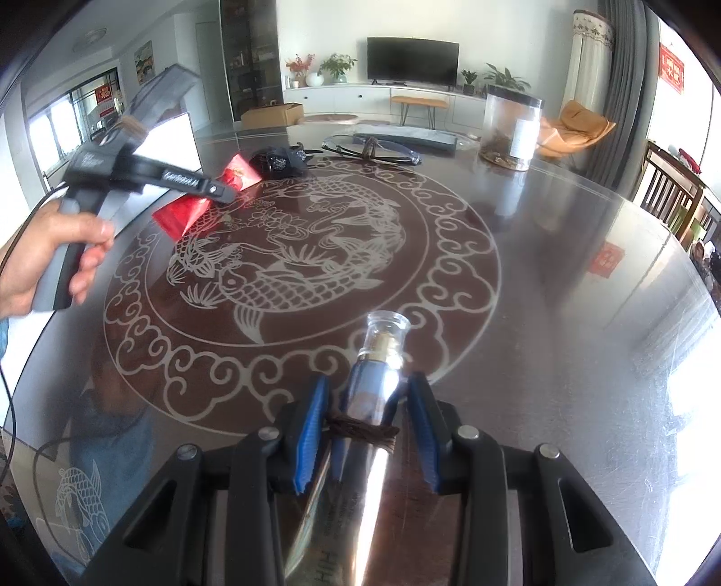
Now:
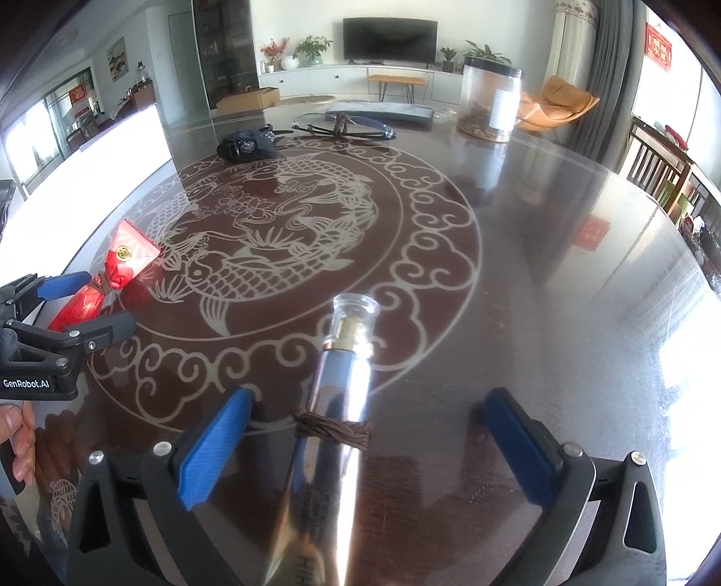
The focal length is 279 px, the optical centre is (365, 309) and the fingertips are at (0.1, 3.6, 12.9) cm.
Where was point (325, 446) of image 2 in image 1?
[357, 447]
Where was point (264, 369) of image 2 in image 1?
[296, 377]
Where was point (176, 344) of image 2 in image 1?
[209, 348]
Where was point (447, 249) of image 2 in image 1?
[469, 275]
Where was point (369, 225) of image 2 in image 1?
[398, 248]
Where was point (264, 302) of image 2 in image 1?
[298, 314]
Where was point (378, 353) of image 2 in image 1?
[405, 366]
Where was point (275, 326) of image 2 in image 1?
[308, 337]
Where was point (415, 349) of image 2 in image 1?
[438, 364]
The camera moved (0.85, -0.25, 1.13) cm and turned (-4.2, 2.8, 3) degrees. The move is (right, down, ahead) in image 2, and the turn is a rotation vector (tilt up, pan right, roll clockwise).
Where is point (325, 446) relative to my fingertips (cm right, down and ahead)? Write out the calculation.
In image 1: (357, 447)
Lens distortion: too large to triangulate
Depth ≈ 8.3 cm
Right of the camera ≈ -1.3 cm
Down from the camera ≈ 4.5 cm
From the fingertips = (right, down, depth) - fingertips = (-1.3, 4.5, 8.3) - (0.1, 3.6, 12.9) = (-1.4, 0.9, -4.6) cm
If I closed now, would that point be between the fingertips? maybe
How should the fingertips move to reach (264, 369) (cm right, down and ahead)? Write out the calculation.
In image 1: (296, 377)
Lens distortion: too large to triangulate
Depth ≈ 12.2 cm
Right of the camera ≈ -4.7 cm
Down from the camera ≈ 2.8 cm
From the fingertips = (right, down, depth) - fingertips = (-4.7, 2.8, 12.2) - (0.1, 3.6, 12.9) = (-4.8, -0.8, -0.7) cm
If I closed now, would that point be between the fingertips? maybe
